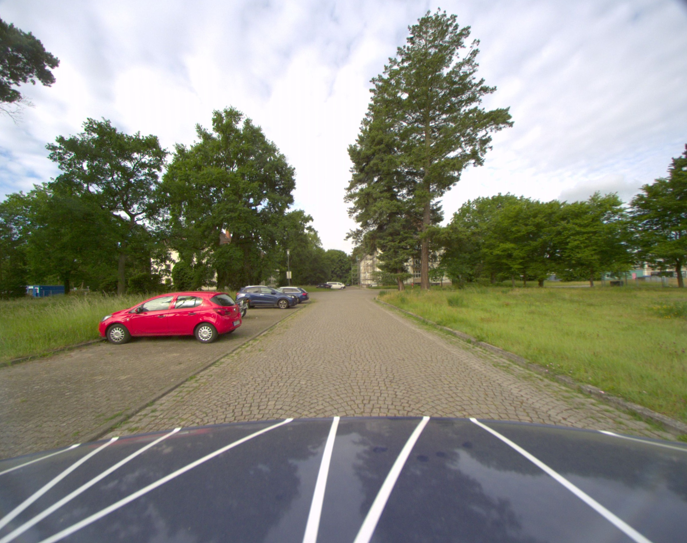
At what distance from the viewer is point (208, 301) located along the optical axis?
7.59m

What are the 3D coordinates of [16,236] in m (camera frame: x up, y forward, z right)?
(4.77, 35.10, -44.34)

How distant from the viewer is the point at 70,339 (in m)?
7.09

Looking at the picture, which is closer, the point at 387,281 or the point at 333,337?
the point at 333,337

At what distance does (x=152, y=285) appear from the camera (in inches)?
1306

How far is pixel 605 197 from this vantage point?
28890mm

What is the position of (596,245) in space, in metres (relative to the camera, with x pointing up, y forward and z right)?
(2.48, 27.34, 25.22)

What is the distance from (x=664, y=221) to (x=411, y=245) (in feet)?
62.1

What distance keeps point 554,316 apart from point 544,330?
2.79 meters

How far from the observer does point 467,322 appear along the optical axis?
8617mm

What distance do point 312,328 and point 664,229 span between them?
97.1 ft

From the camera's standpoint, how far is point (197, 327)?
732 centimetres

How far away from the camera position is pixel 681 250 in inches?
751

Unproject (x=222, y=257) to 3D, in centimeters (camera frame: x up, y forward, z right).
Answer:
(183, 3435, -1591)

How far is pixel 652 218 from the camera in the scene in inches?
845

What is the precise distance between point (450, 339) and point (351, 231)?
27892mm

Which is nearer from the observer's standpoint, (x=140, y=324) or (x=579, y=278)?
(x=140, y=324)

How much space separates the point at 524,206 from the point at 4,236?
221 ft

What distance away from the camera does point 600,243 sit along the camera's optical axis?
87.3ft

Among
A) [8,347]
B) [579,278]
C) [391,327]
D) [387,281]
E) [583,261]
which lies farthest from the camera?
[579,278]

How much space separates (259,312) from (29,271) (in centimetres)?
4304

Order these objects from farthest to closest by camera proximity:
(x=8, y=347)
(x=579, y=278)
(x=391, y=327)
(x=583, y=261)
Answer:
(x=579, y=278)
(x=583, y=261)
(x=391, y=327)
(x=8, y=347)
